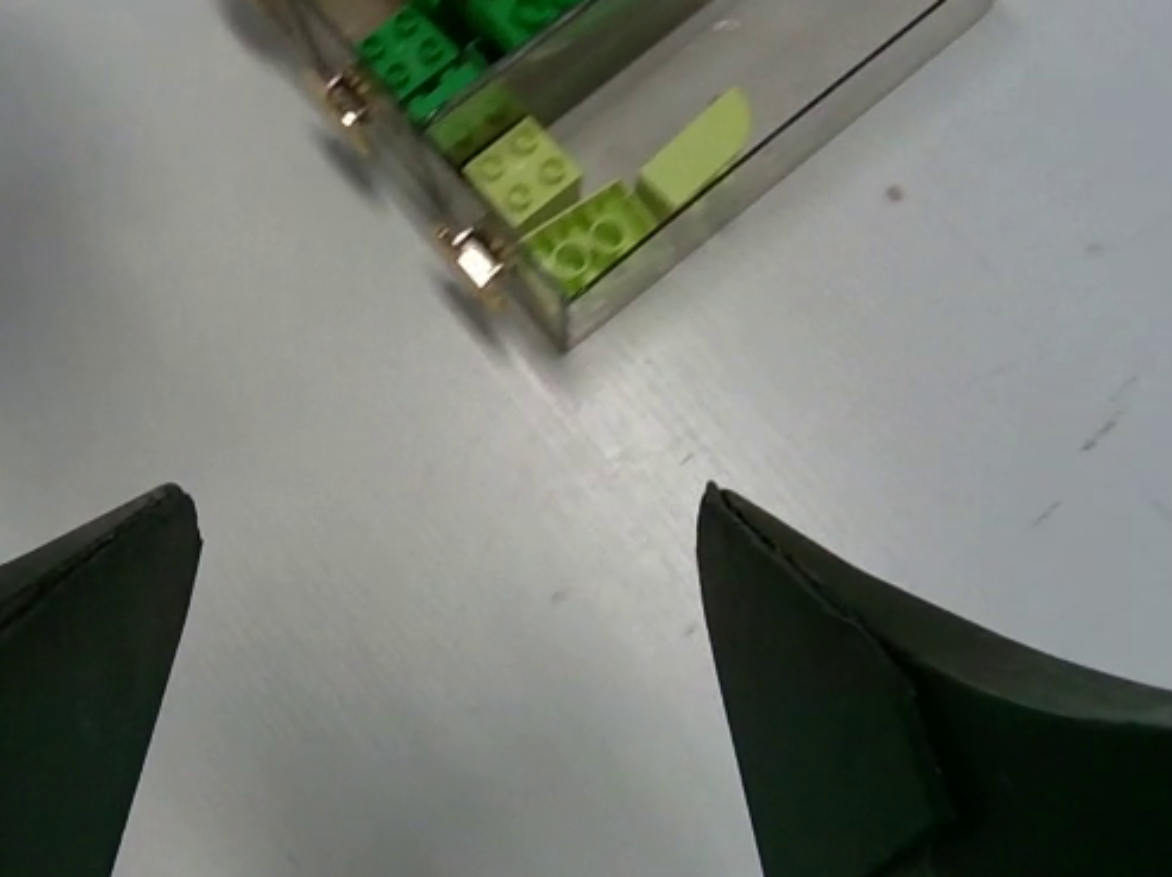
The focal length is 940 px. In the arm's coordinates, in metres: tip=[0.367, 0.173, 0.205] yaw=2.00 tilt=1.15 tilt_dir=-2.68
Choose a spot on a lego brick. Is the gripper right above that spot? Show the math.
Lego brick: at (700, 155)
Where the gripper would land: (513, 590)
Gap right in the image ≈ 0.068 m
Gap up in the image ≈ 0.147 m
Image right, in the arm's axes = (cos(yaw), sin(yaw)) = (cos(2.00), sin(2.00)) = (-0.416, 0.909)
Image up, in the arm's axes = (-sin(yaw), cos(yaw)) = (-0.909, -0.416)
Move = gap right × image right + gap up × image up = 0.068 × (-0.416, 0.909) + 0.147 × (-0.909, -0.416) = (-0.162, 0.001) m
Target = tip + move = (0.367, 0.173) + (-0.162, 0.001) = (0.205, 0.174) m
Distance to move = √((-0.162)² + 0.001²) = 0.162 m
Lined up (within 0.02 m)? 0.162 ≥ 0.02, so no
